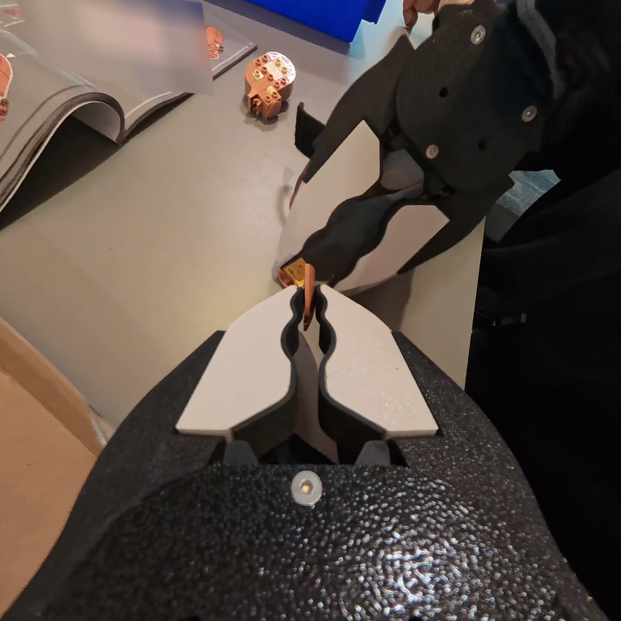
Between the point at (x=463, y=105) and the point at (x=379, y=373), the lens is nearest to the point at (x=379, y=373).
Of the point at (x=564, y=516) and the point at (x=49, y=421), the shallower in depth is the point at (x=49, y=421).
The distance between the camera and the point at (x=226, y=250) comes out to 183 mm.
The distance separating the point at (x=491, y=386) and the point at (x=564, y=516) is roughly 86 mm.
